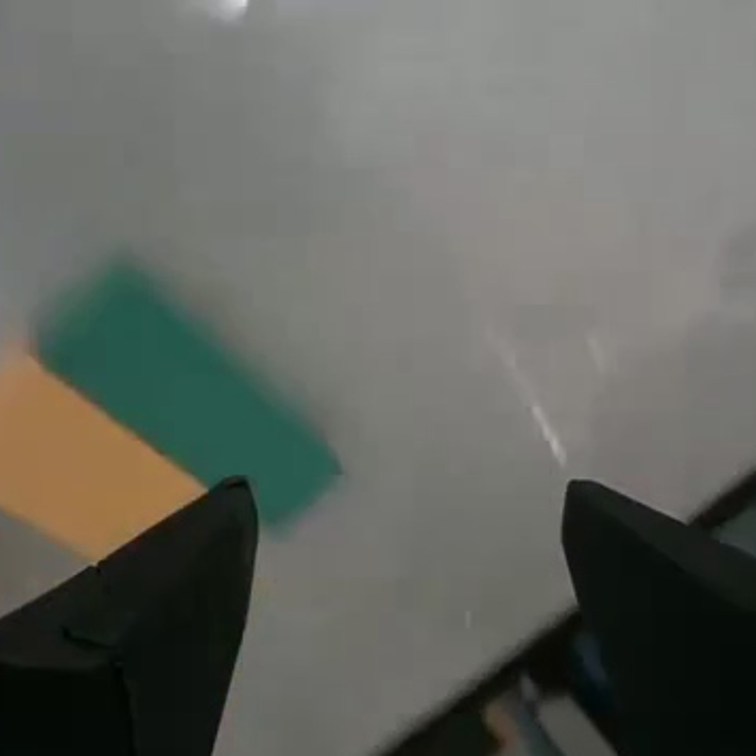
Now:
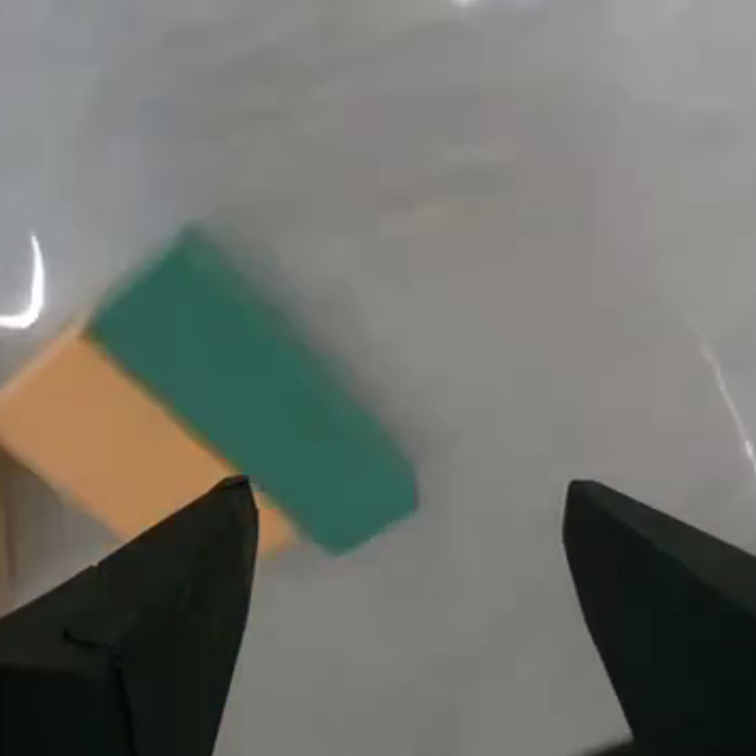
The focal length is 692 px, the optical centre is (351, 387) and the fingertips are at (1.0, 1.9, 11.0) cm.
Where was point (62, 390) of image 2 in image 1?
[14, 415]
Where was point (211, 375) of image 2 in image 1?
[162, 385]
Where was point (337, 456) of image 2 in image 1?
[273, 444]
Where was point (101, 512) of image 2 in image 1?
[49, 528]
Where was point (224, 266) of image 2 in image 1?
[154, 288]
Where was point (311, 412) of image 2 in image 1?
[250, 408]
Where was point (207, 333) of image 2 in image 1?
[155, 347]
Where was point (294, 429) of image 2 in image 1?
[237, 424]
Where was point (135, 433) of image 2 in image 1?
[91, 446]
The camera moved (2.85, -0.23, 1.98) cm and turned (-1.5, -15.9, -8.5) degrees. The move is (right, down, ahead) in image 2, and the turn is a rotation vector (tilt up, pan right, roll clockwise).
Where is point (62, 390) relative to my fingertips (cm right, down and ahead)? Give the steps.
Same point in image 1: (14, 415)
Lens distortion: small
With the camera's turn undone = (14, 415) rotated by (1.5, 15.9, 8.5) degrees = (228, 363)
Disparity in x = 228 - 62 = 166 px
Pixels from centre = 228 - 351 = -123 px
Depth = (focal length * move right - pixels from centre * move ahead) / disparity = (692 * 2.85 - (-123) * 1.98) / 166 = (1972.2 - (-243.54)) / 166 = 2215.74 / 166 = 13.3 cm
Right of the camera = (x - centre x) * depth / focal length = (62 - 351) * 13.3 / 692 = -5.6 cm
Down from the camera = (y - centre y) * depth / focal length = (390 - 387) * 13.3 / 692 = 0.1 cm
Offset = (right, down, depth) - fingertips = (-5.6, 0.1, 13.3) - (1.0, 1.9, 11.0) = (-6.6, -1.8, 2.3) cm
Between the fingers? no
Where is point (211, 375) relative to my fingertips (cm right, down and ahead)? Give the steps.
Same point in image 1: (162, 385)
Lens distortion: small
With the camera's turn undone = (162, 385) rotated by (1.5, 15.9, 8.5) degrees = (361, 354)
Disparity in x = 361 - 211 = 150 px
Pixels from centre = 361 - 351 = 10 px
Depth = (focal length * move right - pixels from centre * move ahead) / disparity = (692 * 2.85 - 10 * 1.98) / 150 = (1972.2 - 19.8) / 150 = 1952.4 / 150 = 13.0 cm
Right of the camera = (x - centre x) * depth / focal length = (211 - 351) * 13.0 / 692 = -2.6 cm
Down from the camera = (y - centre y) * depth / focal length = (375 - 387) * 13.0 / 692 = -0.2 cm
Offset = (right, down, depth) - fingertips = (-2.6, -0.2, 13.0) - (1.0, 1.9, 11.0) = (-3.6, -2.1, 2.0) cm
Between the fingers? no
